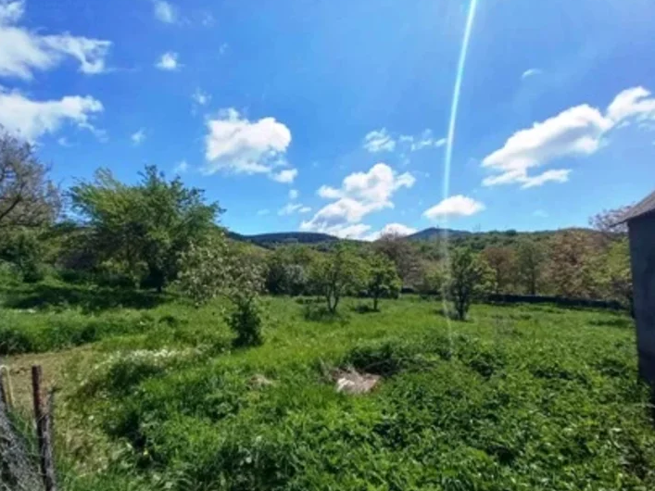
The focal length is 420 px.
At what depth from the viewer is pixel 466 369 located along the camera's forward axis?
740 cm

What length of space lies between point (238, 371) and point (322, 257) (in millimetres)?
16070

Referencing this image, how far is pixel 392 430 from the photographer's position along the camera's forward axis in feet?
16.2

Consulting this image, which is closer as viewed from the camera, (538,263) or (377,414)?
(377,414)

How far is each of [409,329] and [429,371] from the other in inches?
193

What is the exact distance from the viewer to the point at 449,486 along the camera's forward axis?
149 inches

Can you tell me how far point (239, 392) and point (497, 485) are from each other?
12.5 feet

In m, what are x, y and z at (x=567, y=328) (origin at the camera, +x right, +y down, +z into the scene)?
(9.19, 3.19, 16.53)

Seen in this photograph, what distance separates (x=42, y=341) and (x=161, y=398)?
642cm

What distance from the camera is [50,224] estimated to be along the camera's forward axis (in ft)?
74.8

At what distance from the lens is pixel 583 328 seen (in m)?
16.7

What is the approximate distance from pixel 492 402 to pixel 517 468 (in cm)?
152

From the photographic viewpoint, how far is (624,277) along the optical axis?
22623mm

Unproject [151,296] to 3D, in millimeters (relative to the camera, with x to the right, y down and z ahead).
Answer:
(-7604, 2227, 18096)

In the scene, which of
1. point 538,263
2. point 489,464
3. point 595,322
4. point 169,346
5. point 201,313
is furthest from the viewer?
point 538,263

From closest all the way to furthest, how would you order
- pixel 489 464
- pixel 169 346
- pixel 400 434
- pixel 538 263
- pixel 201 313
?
1. pixel 489 464
2. pixel 400 434
3. pixel 169 346
4. pixel 201 313
5. pixel 538 263

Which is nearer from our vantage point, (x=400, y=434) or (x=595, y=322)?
(x=400, y=434)

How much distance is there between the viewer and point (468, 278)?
2096cm

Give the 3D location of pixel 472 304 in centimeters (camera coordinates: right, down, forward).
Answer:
(906, 371, 2693)

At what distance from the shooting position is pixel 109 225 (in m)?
19.5

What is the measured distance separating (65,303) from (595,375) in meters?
15.9

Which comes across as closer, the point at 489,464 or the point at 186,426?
the point at 489,464

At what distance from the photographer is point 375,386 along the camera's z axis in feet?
22.9
